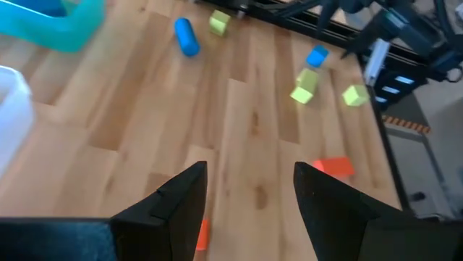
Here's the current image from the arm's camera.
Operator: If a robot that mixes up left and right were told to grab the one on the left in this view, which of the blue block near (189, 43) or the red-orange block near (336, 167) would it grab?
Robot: the red-orange block
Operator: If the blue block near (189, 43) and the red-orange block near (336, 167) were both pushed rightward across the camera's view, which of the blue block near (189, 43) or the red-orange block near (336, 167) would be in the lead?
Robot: the red-orange block
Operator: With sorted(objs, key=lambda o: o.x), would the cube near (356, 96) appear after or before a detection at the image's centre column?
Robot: after
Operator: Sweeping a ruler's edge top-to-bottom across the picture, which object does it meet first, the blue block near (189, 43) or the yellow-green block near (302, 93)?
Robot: the blue block
